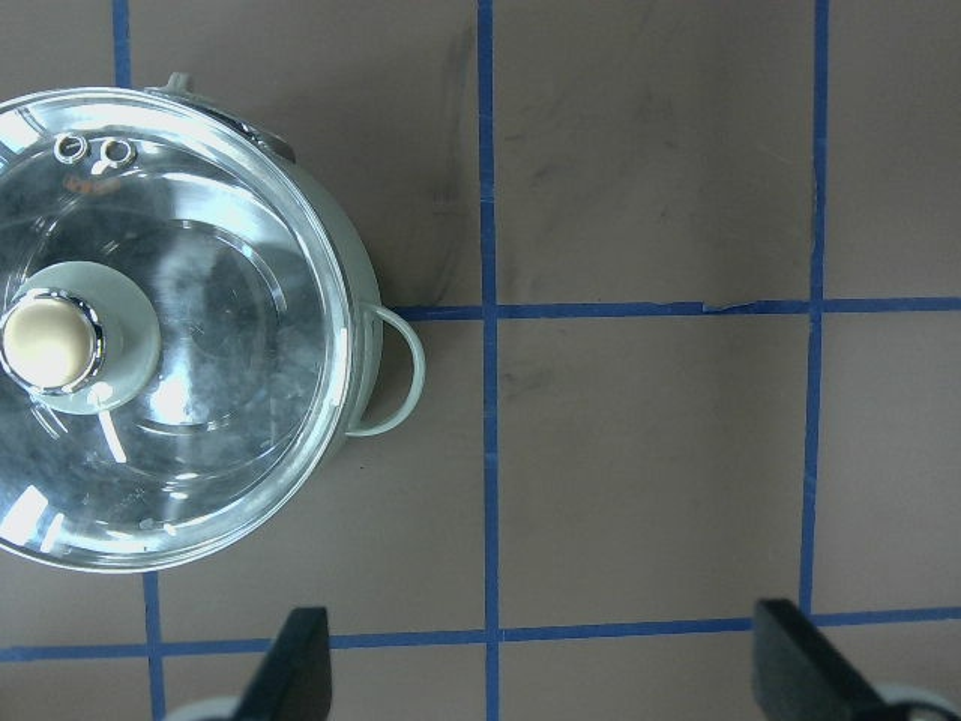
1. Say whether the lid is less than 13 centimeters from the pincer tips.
No.
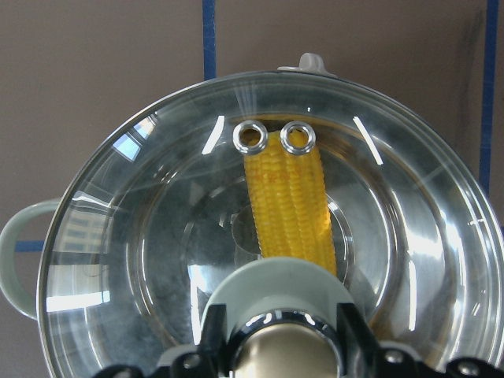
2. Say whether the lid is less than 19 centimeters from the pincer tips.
Yes.
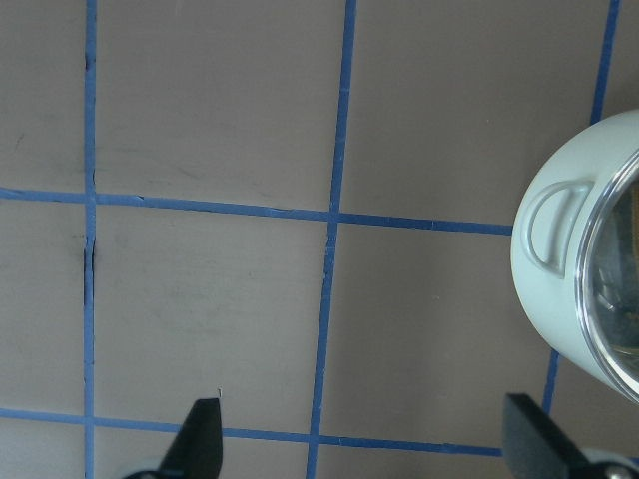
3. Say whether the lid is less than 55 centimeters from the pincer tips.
Yes.
